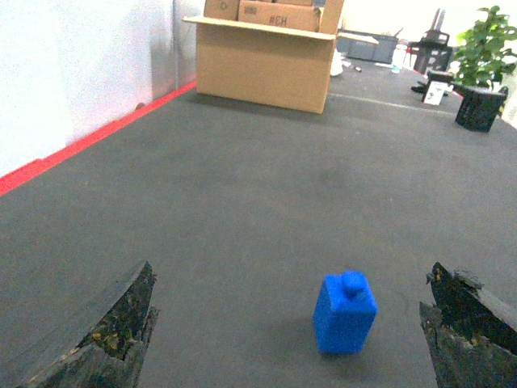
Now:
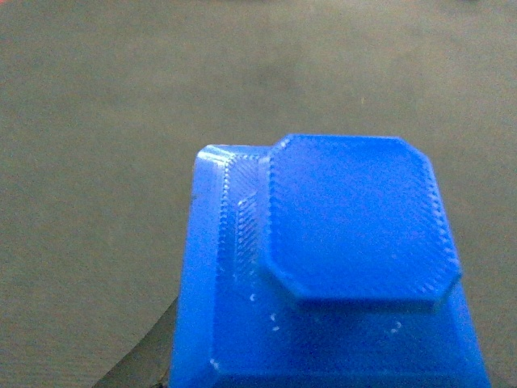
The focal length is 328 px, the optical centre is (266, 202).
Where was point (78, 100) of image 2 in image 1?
[211, 180]
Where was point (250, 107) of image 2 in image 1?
[317, 196]
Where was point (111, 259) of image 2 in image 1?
[247, 267]
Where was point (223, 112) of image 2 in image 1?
[300, 197]
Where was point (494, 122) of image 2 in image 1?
[485, 223]
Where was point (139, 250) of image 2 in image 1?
[261, 265]
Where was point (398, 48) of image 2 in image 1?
[420, 166]
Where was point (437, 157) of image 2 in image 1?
[440, 240]
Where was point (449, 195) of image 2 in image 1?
[446, 262]
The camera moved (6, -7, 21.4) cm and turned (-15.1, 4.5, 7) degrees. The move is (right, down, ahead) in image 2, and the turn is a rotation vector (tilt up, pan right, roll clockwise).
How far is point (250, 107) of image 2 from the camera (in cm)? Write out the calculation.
Match in image 1: (317, 196)
Lens distortion: small
Without the rotation = (317, 196) rotated by (15.1, -4.5, -7) degrees = (286, 103)
Shift in x = 286 - 250 = 36 px
Pixels from centre = 286 - 266 = 20 px
Depth = (focal length * move right - pixels from centre * move ahead) / shift = (328 * 6 - 20 * 21.4) / 36 = (1968 - 428) / 36 = 1540 / 36 = 42.8 cm
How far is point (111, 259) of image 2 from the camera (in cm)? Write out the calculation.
Match in image 1: (247, 267)
Lens distortion: small
Without the rotation = (247, 267) rotated by (15.1, -4.5, -7) degrees = (224, 183)
Shift in x = 224 - 111 = 113 px
Pixels from centre = 224 - 266 = -42 px
Depth = (focal length * move right - pixels from centre * move ahead) / shift = (328 * 6 - (-42) * 21.4) / 113 = (1968 - (-898.8)) / 113 = 2866.8 / 113 = 25.4 cm
